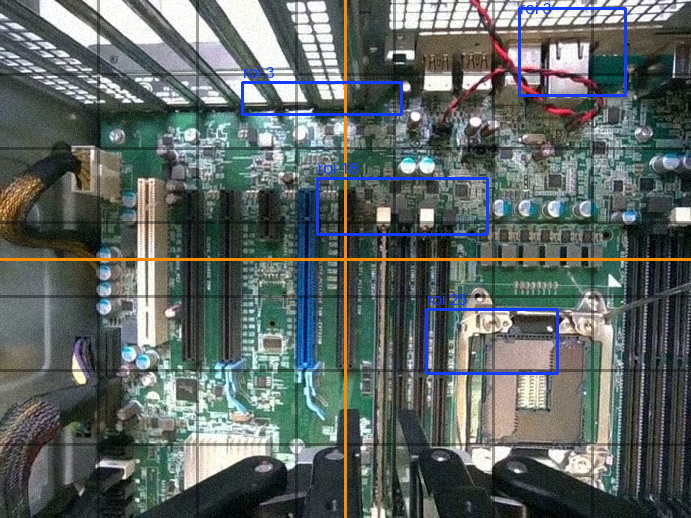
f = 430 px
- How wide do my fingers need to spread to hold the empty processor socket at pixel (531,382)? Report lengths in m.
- around 0.047 m
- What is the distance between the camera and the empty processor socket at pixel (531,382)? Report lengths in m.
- around 0.215 m
